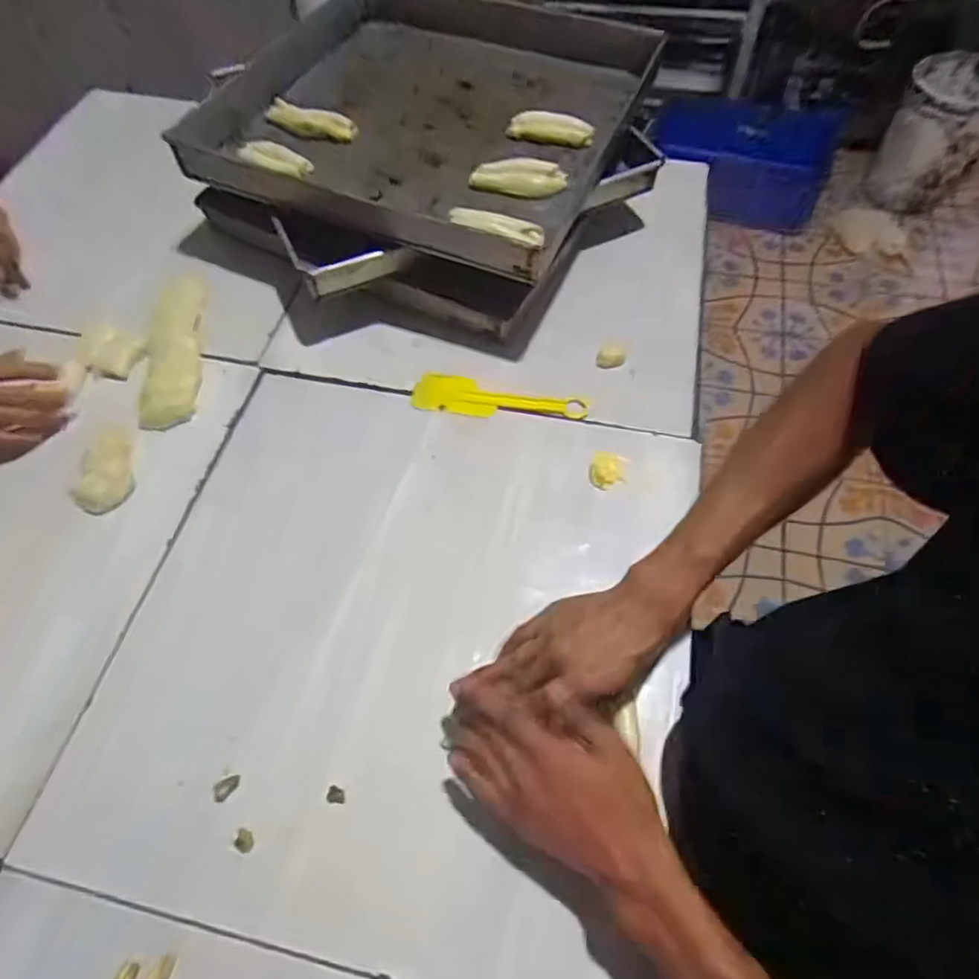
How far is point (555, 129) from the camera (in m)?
0.71
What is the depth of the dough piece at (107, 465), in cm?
60.7
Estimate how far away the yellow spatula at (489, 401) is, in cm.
65.2
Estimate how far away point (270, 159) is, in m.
0.68
